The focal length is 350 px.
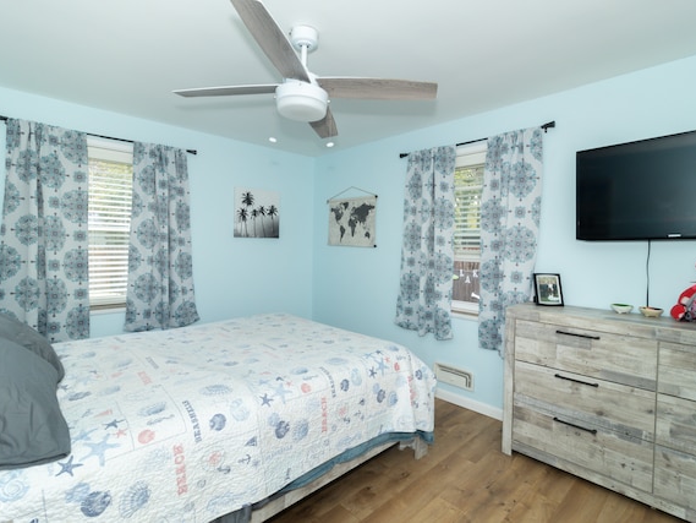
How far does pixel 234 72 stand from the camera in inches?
92.9

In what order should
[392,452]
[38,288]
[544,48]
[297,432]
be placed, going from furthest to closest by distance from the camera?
[38,288] → [392,452] → [544,48] → [297,432]

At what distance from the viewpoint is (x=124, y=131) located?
3.21 metres

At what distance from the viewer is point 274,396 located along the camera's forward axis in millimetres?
1648

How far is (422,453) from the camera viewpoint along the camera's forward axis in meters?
2.33

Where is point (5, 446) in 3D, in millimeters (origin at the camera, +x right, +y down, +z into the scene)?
(-1027, 555, 1100)

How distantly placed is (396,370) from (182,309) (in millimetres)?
2308

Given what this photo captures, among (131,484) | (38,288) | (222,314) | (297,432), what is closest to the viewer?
(131,484)

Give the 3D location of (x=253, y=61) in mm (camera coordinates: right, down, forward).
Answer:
(-576, -1229, 2196)

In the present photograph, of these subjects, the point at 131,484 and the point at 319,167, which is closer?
the point at 131,484

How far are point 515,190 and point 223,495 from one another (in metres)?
2.63

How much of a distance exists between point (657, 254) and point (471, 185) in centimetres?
141

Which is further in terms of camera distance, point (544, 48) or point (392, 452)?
point (392, 452)

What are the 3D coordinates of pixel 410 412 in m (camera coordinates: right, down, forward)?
(0.38, 0.91, 2.12)

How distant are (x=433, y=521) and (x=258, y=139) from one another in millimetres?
3590

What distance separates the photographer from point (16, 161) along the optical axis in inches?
108

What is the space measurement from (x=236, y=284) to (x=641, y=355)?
138 inches

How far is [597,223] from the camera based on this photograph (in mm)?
2225

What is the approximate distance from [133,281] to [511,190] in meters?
3.31

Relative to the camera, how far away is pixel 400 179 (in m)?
3.56

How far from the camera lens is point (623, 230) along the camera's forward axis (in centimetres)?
212

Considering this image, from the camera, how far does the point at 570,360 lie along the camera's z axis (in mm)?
2062
